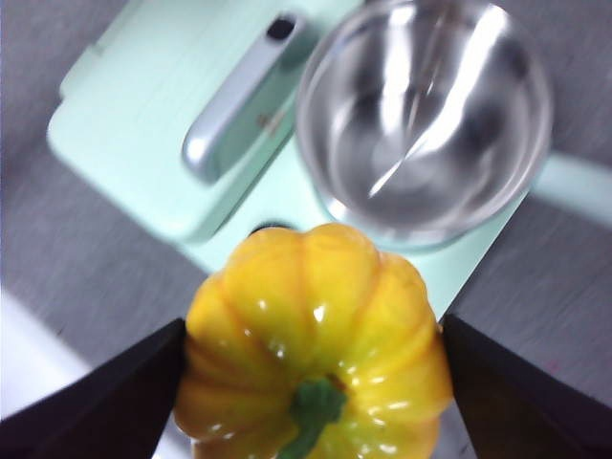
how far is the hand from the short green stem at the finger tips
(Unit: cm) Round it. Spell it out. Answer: three centimetres
